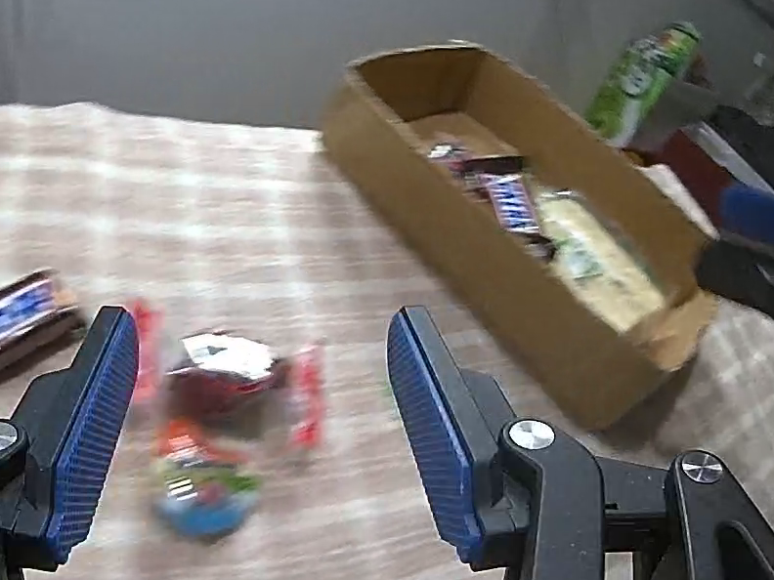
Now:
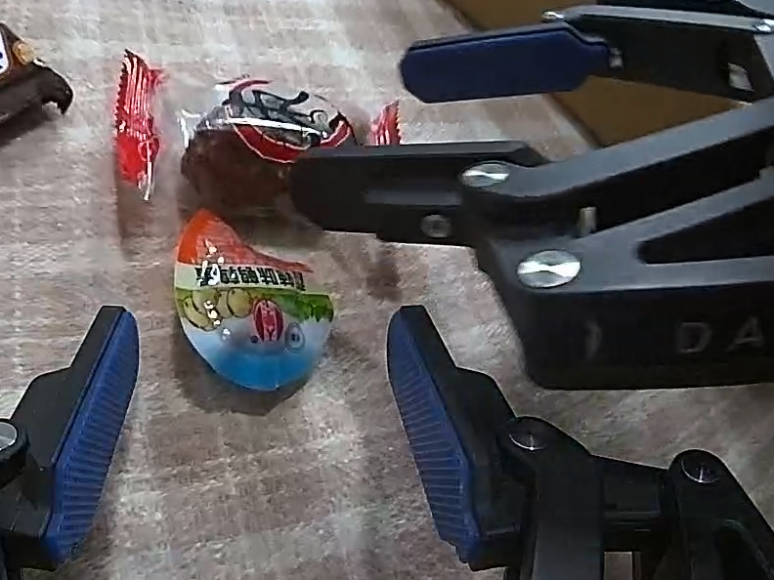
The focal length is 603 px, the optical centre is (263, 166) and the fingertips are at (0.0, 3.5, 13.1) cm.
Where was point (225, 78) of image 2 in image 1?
[204, 313]
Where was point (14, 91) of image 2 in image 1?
[56, 324]
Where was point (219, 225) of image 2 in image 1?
[185, 430]
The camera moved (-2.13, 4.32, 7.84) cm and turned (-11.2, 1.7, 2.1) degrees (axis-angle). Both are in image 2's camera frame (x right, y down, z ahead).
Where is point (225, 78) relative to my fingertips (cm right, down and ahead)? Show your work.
Same point in image 1: (204, 313)
Lens distortion: small
Corrected for the turn = (204, 313) rotated by (11.2, -1.7, -2.1) degrees = (191, 195)
Disparity in y = 195 − 78 = 117 px
Pixels from centre = 195 − 166 = 29 px
Depth = (focal length × move down − pixels from centre × move ahead) / disparity = (603 × 4.32 − 29 × 7.84) / 117 = (2604.96 − 227.36) / 117 = 2377.6 / 117 = 20.3 cm
Right of the camera = (x − centre x) × depth / focal length = (225 − 263) × 20.3 / 603 = -1.3 cm
Down from the camera = (y − centre y) × depth / focal length = (78 − 166) × 20.3 / 603 = -3.0 cm
Offset = (right, down, depth) − fingertips = (-1.3, -3.0, 20.3) − (0.0, 3.5, 13.1) = (-1.3, -6.5, 7.2) cm
Between the fingers? no
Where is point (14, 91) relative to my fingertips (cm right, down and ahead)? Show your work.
Same point in image 1: (56, 324)
Lens distortion: too large to triangulate
Depth by eye ≈ 15.4 cm
Right of the camera ≈ -6.8 cm
Down from the camera ≈ -2.1 cm
Offset = (right, down, depth) − fingertips = (-6.8, -2.1, 15.4) − (0.0, 3.5, 13.1) = (-6.8, -5.6, 2.3) cm
Between the fingers? no
